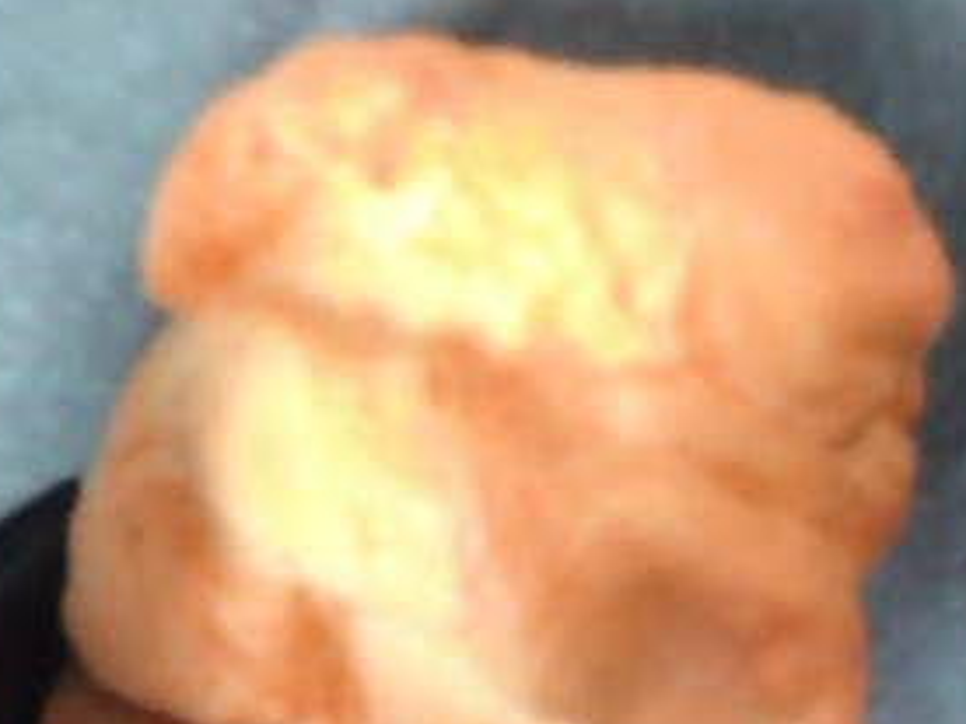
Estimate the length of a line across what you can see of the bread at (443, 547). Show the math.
Actual size ≈ 5.1 cm
Edge pixels: (88, 483), (859, 622)
Size in the image = √((859 − 88)² + (622 − 483)²) = 783 px
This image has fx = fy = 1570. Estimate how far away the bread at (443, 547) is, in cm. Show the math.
Depth = focal length × actual size ÷ size in the image = 1570 × 5.1 ÷ 783 = 10.2 cm
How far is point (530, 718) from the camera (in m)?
0.095
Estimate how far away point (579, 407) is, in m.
0.099
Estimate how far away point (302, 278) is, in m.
0.105
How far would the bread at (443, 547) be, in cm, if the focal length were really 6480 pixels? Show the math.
Depth = focal length × actual size ÷ size in the image = 6480 × 5.1 ÷ 783 = 42.2 cm
